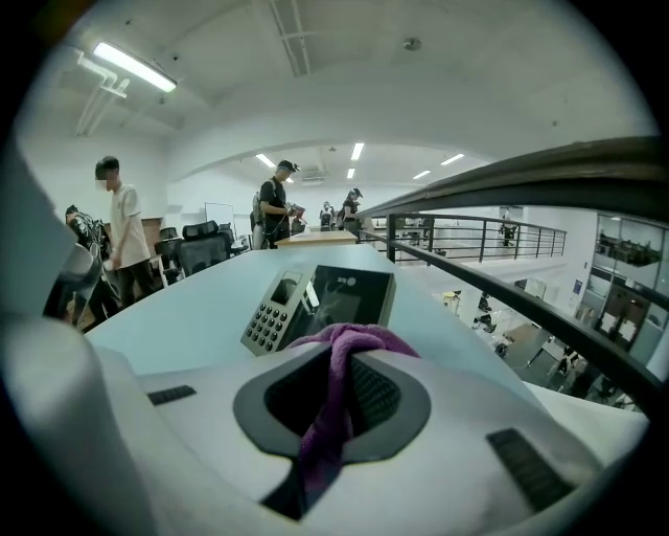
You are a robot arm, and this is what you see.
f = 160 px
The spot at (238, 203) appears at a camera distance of 4.5 m.
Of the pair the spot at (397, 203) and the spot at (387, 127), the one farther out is the spot at (387, 127).
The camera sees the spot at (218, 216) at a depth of 3.6 m.
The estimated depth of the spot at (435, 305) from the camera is 0.3 m.
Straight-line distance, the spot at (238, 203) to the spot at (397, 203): 5.4 m.
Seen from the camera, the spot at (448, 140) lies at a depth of 1.8 m.
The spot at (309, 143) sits 2.0 m from the camera.
